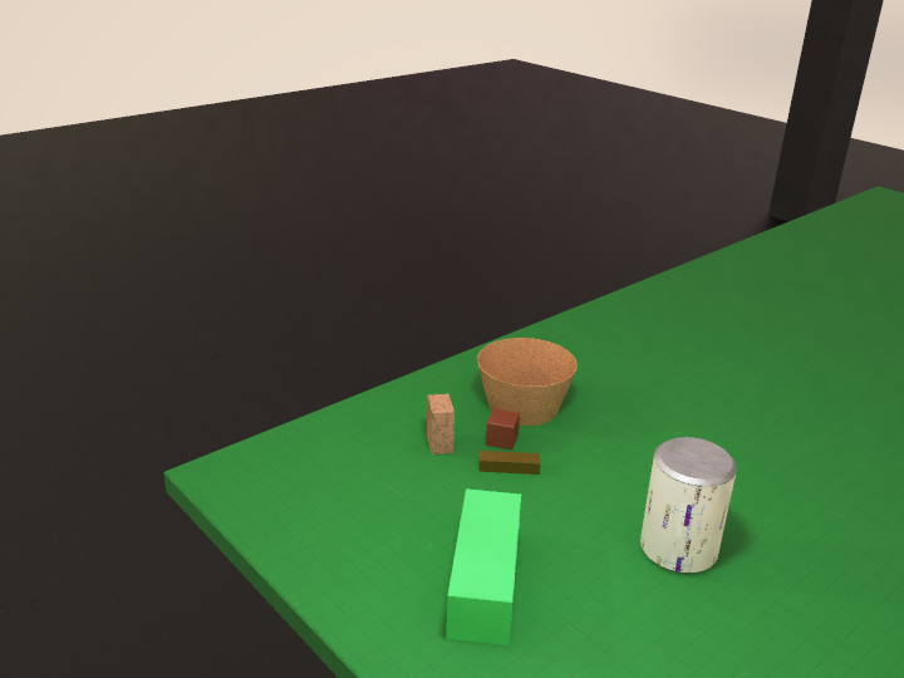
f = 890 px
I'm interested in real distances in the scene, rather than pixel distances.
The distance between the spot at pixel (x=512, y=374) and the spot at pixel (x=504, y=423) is 13.3 centimetres.
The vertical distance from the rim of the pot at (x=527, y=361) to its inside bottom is 6.2 centimetres.
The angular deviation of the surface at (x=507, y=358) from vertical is 15°.
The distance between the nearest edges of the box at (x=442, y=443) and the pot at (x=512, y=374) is 5.4 centimetres.
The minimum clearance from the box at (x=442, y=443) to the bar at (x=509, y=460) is 3.2 centimetres.
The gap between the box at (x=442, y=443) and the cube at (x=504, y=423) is 3.9 centimetres.
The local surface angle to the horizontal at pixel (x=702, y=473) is 2°.
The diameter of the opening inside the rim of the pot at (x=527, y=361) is 11.6 centimetres.
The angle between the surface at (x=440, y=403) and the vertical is 90°.
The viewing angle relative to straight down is 62°.
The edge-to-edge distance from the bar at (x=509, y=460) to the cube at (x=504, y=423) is 2.4 centimetres.
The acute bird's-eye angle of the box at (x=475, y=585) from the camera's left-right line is 83°.
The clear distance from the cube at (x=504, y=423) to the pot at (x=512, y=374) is 1.2 centimetres.
